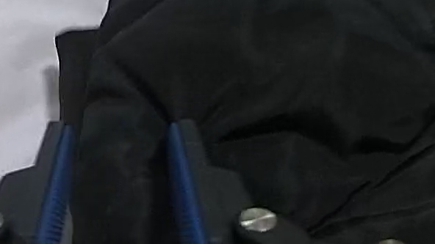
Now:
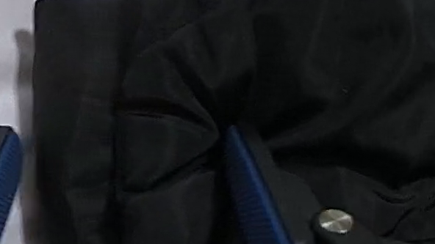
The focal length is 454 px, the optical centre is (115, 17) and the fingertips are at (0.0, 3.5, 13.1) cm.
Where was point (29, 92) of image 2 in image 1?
[57, 110]
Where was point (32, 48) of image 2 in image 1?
[57, 77]
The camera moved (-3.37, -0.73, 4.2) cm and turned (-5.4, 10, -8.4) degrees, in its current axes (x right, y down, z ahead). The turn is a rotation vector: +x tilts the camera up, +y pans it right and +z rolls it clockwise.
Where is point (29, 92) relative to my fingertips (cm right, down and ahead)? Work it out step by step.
In image 1: (57, 110)
Lens distortion: small
With the camera's turn undone = (57, 110) rotated by (5.4, -10, 8.4) degrees = (-35, 53)
Disparity in x = -35 − 29 = -64 px
Pixels from centre = -35 − 115 = -150 px
Depth = (focal length × move right − pixels from centre × move ahead) ÷ disparity = (454 × (-3.37) − (-150) × 4.2) ÷ (-64) = (-1529.98 − (-630)) ÷ (-64) = -899.98 ÷ (-64) = 14.1 cm
Right of the camera = (x − centre x) × depth ÷ focal length = (29 − 115) × 14.1 ÷ 454 = -2.7 cm
Down from the camera = (y − centre y) × depth ÷ focal length = (92 − 17) × 14.1 ÷ 454 = 2.3 cm
Offset = (right, down, depth) − fingertips = (-2.7, 2.3, 14.1) − (0.0, 3.5, 13.1) = (-2.7, -1.2, 1.0) cm
Between the fingers? maybe
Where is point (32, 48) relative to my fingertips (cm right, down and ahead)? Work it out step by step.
In image 1: (57, 77)
Lens distortion: small
With the camera's turn undone = (57, 77) rotated by (5.4, -10, 8.4) degrees = (-31, 20)
Disparity in x = -31 − 32 = -63 px
Pixels from centre = -31 − 115 = -146 px
Depth = (focal length × move right − pixels from centre × move ahead) ÷ disparity = (454 × (-3.37) − (-146) × 4.2) ÷ (-63) = (-1529.98 − (-613.2)) ÷ (-63) = -916.78 ÷ (-63) = 14.6 cm
Right of the camera = (x − centre x) × depth ÷ focal length = (32 − 115) × 14.6 ÷ 454 = -2.7 cm
Down from the camera = (y − centre y) × depth ÷ focal length = (48 − 17) × 14.6 ÷ 454 = 1.0 cm
Offset = (right, down, depth) − fingertips = (-2.7, 1.0, 14.6) − (0.0, 3.5, 13.1) = (-2.7, -2.5, 1.5) cm
Between the fingers? no
